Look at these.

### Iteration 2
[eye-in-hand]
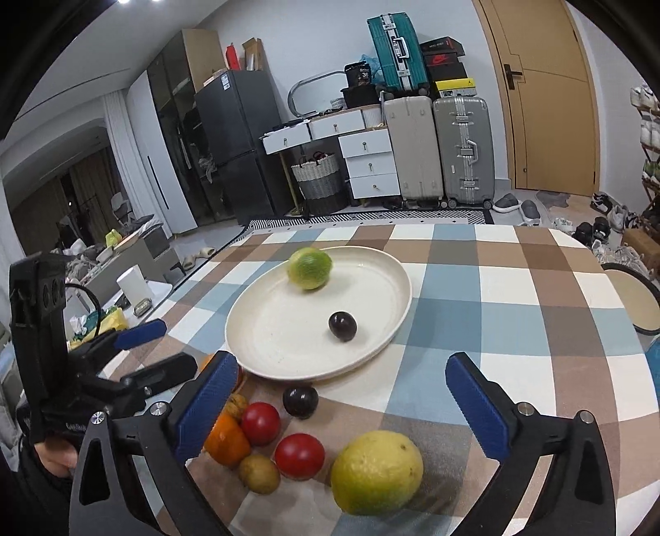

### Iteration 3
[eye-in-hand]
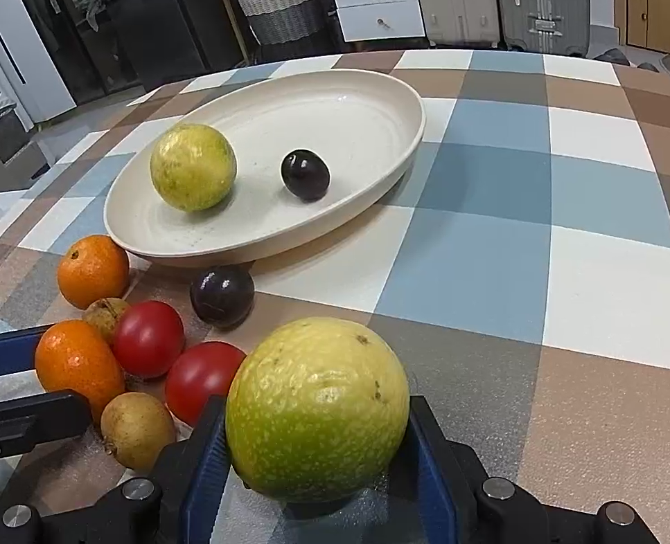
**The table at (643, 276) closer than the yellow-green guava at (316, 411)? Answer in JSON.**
{"answer": false}

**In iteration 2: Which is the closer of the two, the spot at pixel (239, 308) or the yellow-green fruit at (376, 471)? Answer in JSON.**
{"answer": "yellow-green fruit at (376, 471)"}

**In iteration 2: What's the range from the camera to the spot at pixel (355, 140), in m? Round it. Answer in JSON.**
{"answer_m": 1.48}

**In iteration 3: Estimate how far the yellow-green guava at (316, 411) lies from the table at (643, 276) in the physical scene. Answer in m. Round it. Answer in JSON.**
{"answer_m": 0.15}

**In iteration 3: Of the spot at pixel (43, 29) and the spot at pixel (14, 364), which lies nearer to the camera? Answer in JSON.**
{"answer": "spot at pixel (14, 364)"}

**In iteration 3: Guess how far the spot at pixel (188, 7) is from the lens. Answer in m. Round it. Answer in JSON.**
{"answer_m": 1.67}

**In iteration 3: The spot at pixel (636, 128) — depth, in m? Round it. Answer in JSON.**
{"answer_m": 0.22}

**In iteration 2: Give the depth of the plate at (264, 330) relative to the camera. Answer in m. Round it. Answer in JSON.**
{"answer_m": 0.27}

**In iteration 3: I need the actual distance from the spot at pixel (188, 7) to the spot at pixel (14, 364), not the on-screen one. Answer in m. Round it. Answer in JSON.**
{"answer_m": 2.09}

